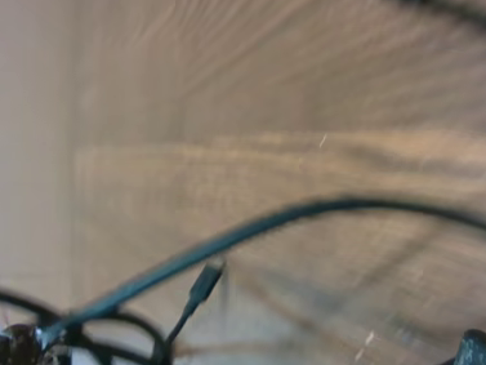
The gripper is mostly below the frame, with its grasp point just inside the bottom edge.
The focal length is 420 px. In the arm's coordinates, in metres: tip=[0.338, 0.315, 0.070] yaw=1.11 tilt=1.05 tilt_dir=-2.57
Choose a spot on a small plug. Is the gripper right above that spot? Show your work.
Small plug: pixel (210, 276)
Where the gripper would land: (453, 305)
Gap right in the picture ≈ -0.181 m
Gap up in the picture ≈ -0.016 m (as if seen from straight overhead; perspective puts the point's pixel above the landing spot)
Picture right, in the arm's axes = (cos(yaw), sin(yaw)) = (cos(1.11), sin(1.11)) = (0.445, 0.896)
Picture up, in the arm's axes = (-sin(yaw), cos(yaw)) = (-0.896, 0.445)
Move = gap right × picture right + gap up × picture up = -0.181 × (0.445, 0.896) + (-0.016) × (-0.896, 0.445) = (-0.066, -0.169) m
New position = tip + move = (0.338, 0.315) + (-0.066, -0.169) = (0.272, 0.146) m
Distance to move = √((-0.066)² + (-0.169)²) = 0.181 m
Lined up (within 0.02 m)? 0.181 ≥ 0.02, so no
